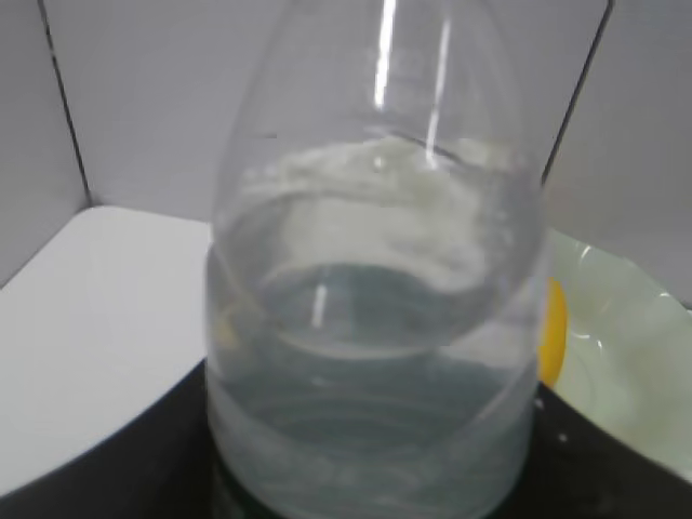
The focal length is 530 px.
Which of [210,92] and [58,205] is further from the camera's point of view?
[58,205]

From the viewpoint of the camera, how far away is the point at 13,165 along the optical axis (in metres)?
0.414

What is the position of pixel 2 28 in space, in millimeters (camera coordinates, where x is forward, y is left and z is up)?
(370, 237, 146)

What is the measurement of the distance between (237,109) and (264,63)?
0.045 metres

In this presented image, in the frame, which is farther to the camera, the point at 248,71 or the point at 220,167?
the point at 220,167

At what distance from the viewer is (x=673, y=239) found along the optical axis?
425 millimetres

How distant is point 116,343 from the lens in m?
0.377

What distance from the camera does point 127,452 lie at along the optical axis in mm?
76

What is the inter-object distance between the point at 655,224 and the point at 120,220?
1.473ft

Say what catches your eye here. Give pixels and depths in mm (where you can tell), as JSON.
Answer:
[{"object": "water bottle", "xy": [373, 325]}, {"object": "plate", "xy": [622, 358], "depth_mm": 387}]

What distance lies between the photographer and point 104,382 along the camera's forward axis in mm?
353

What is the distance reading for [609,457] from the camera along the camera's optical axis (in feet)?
0.246

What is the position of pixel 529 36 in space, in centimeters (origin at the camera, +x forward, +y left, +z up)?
(34.7, -11.9, 13.2)

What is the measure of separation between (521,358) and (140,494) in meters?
0.345

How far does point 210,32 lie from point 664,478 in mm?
382

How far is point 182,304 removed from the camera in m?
0.411

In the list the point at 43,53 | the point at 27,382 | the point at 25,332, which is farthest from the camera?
the point at 43,53

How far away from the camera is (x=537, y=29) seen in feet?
1.128
